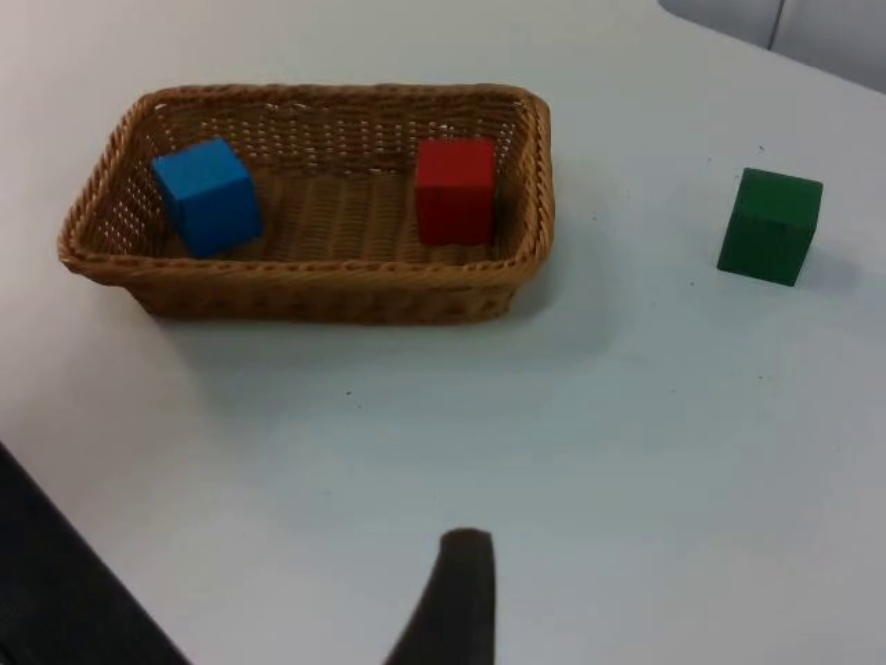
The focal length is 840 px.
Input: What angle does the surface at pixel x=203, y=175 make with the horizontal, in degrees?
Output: about 1°
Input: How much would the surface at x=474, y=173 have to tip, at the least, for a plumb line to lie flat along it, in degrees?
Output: about 89°
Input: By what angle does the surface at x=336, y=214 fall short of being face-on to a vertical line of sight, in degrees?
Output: about 1°
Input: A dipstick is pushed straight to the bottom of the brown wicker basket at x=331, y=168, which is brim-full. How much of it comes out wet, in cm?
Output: about 5.8 cm
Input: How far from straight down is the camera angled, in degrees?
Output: about 43°
